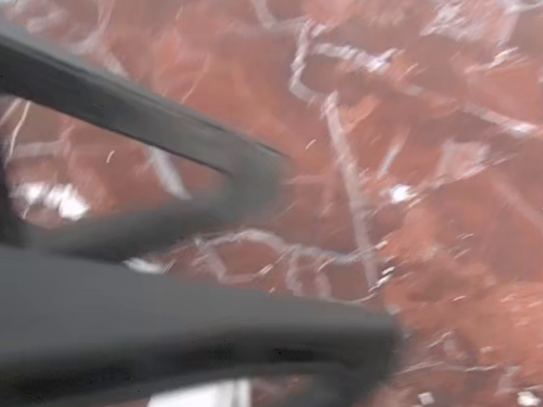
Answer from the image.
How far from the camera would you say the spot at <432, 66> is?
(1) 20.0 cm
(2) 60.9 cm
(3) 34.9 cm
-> (3) 34.9 cm
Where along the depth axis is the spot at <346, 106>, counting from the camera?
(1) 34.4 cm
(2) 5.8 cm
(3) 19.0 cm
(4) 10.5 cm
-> (1) 34.4 cm
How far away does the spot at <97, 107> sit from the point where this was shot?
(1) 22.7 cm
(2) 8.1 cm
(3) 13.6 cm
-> (3) 13.6 cm
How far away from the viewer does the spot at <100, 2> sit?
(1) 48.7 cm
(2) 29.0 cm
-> (1) 48.7 cm
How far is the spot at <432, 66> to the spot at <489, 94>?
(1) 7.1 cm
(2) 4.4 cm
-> (2) 4.4 cm
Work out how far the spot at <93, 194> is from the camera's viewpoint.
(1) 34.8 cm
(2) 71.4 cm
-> (1) 34.8 cm
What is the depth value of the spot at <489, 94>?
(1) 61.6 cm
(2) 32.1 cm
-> (2) 32.1 cm
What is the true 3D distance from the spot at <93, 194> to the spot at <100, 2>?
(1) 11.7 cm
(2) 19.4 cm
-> (2) 19.4 cm
